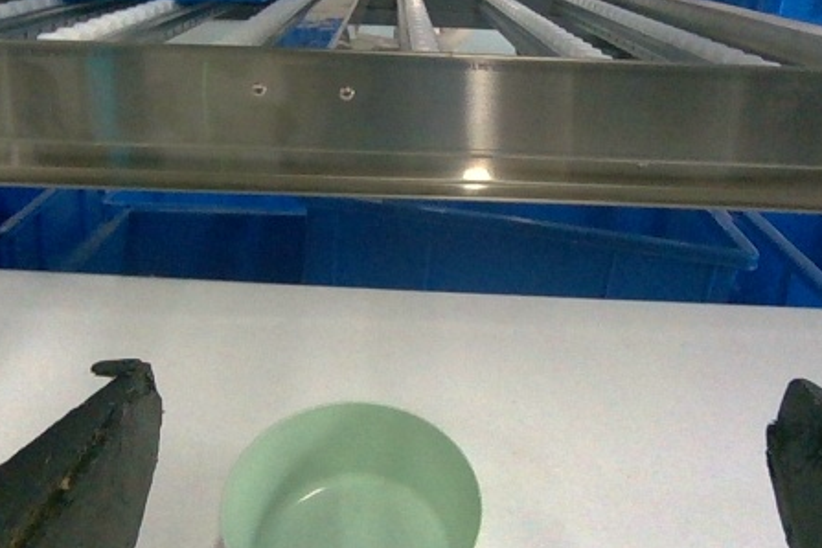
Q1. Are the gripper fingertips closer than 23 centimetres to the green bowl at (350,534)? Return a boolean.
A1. false

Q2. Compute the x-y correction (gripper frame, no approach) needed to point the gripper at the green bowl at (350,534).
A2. left by 3.8 centimetres; down by 24.8 centimetres

